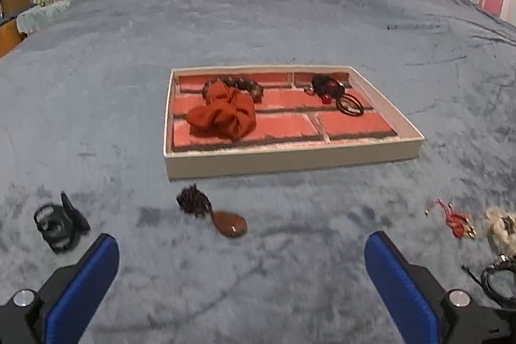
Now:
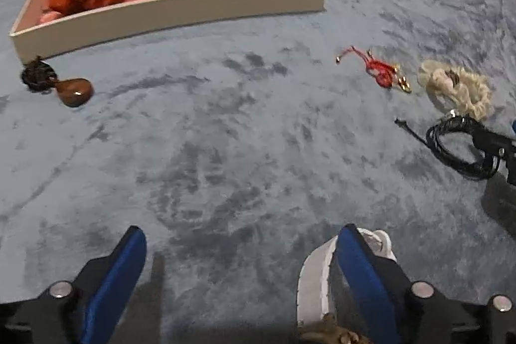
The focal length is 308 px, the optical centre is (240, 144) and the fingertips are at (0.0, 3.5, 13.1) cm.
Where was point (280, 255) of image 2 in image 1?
out of view
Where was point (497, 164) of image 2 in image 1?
out of view
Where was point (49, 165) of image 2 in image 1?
[216, 288]
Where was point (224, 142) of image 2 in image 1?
[350, 285]
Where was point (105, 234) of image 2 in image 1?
out of view
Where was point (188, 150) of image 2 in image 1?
[327, 291]
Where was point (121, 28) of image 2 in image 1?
[262, 166]
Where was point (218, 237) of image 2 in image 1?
out of view
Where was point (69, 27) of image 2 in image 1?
[220, 160]
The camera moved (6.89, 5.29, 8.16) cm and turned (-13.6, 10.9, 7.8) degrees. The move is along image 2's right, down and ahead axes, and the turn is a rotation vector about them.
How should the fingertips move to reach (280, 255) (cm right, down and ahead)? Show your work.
Same point in image 1: out of view, so can't triangulate
Estimated depth ≈ 14.6 cm
Right of the camera ≈ 2.0 cm
Down from the camera ≈ 5.5 cm
Offset = (right, down, depth) - fingertips = (2.0, 5.5, 14.6) - (0.0, 3.5, 13.1) = (2.0, 2.0, 1.5) cm
Between the fingers? no
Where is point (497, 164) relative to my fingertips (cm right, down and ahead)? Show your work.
Same point in image 1: out of view, so can't triangulate
Estimated depth ≈ 19.4 cm
Right of the camera ≈ 21.9 cm
Down from the camera ≈ 1.7 cm
Offset = (right, down, depth) - fingertips = (21.9, 1.7, 19.4) - (0.0, 3.5, 13.1) = (21.9, -1.8, 6.3) cm
Between the fingers? no
